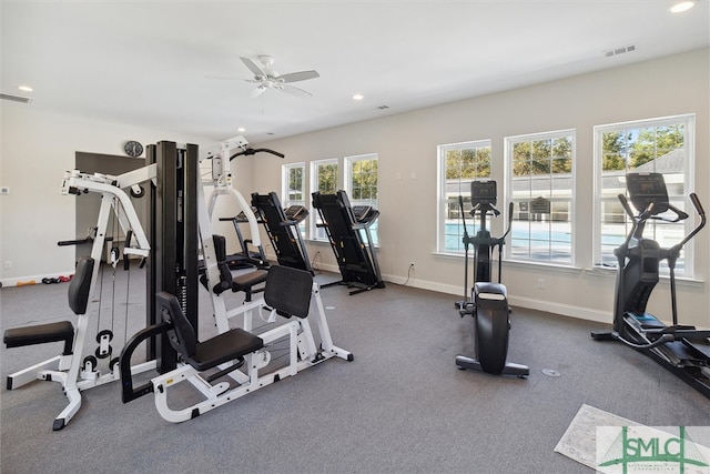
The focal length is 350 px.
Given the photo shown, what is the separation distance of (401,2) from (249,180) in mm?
6813

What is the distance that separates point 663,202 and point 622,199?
0.91 ft

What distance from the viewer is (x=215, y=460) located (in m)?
1.80

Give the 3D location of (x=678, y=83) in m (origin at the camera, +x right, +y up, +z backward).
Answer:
(3.24, 1.53, -3.53)

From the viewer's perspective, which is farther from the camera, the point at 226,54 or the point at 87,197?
the point at 87,197

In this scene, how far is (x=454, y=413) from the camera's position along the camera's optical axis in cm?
221

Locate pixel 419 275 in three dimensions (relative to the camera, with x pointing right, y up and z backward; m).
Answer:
(1.04, -0.62, -5.62)

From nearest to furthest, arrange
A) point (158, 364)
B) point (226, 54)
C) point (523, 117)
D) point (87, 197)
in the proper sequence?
1. point (158, 364)
2. point (226, 54)
3. point (523, 117)
4. point (87, 197)

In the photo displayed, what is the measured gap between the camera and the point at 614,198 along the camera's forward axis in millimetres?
4020

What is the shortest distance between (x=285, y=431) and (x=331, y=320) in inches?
78.6

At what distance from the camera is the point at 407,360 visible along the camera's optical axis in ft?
9.76

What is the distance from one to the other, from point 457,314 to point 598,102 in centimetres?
289

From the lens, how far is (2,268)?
5559 mm

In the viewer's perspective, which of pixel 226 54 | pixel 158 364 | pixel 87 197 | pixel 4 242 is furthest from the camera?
pixel 87 197

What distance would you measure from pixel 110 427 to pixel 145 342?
3.91ft

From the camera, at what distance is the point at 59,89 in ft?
15.3

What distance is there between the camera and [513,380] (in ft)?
8.63

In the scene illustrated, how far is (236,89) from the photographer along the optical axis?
4656 millimetres

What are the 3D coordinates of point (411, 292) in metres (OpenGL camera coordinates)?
(0.85, -0.84, -5.32)

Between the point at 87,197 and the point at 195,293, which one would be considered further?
the point at 87,197

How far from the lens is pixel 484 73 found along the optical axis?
160 inches

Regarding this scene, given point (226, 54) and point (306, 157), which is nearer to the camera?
point (226, 54)

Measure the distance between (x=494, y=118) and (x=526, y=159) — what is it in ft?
2.33
